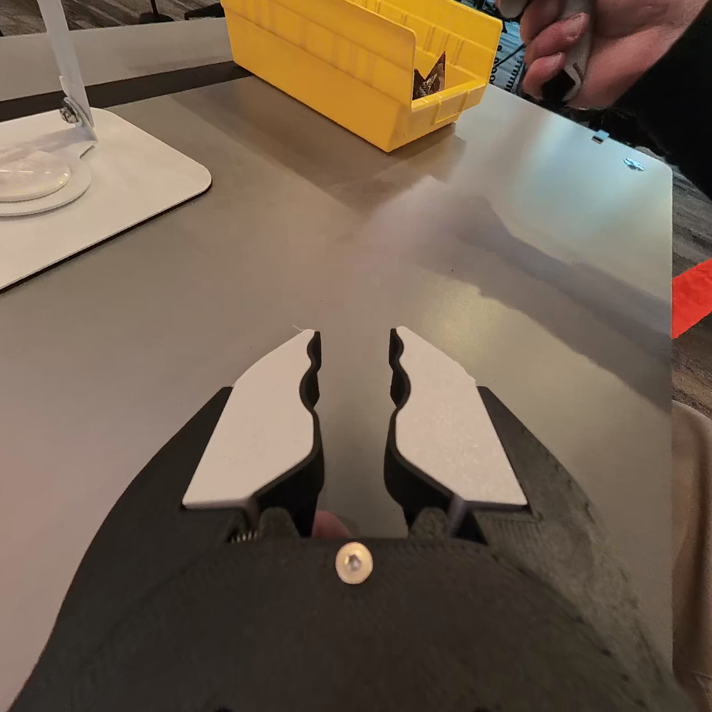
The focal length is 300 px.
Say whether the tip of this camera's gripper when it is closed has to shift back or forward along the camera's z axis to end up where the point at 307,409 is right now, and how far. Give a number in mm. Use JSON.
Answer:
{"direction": "back", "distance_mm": 59}

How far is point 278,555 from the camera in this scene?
5.0 cm

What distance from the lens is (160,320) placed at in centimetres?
18.9

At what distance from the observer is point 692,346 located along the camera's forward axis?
4.550ft

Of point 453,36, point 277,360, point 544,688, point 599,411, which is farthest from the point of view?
point 453,36

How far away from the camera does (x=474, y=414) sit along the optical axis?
0.082 m

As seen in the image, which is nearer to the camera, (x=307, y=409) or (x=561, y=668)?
(x=561, y=668)

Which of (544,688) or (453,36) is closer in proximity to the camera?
(544,688)

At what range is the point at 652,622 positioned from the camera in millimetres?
151

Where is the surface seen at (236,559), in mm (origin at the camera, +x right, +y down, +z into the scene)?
(-20, 34, 49)

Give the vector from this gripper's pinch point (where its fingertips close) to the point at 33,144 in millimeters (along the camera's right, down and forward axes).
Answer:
(-259, -158, 97)

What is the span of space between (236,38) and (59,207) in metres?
0.336

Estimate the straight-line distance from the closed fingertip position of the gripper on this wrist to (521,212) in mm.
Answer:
318

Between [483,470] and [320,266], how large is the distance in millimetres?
206

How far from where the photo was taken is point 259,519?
0.208ft

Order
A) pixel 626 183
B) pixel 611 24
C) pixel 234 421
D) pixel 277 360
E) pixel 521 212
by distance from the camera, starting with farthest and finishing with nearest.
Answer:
pixel 626 183 → pixel 521 212 → pixel 611 24 → pixel 277 360 → pixel 234 421

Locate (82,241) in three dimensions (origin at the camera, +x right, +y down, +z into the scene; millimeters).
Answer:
(-187, -78, 205)

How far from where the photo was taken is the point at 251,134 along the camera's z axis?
0.323 m

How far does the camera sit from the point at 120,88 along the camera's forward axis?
1.060 ft

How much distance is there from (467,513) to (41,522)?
6.95 inches

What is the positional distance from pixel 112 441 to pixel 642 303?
1.441 ft

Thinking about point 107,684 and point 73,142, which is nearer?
point 107,684

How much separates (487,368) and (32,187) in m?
0.349

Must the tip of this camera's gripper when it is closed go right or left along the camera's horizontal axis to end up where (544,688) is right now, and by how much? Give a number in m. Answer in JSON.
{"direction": "right", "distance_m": 0.024}

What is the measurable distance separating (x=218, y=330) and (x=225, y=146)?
22.8 cm

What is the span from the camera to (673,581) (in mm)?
211

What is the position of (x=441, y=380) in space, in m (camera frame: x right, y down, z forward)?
(0.027, 0.008, 0.094)
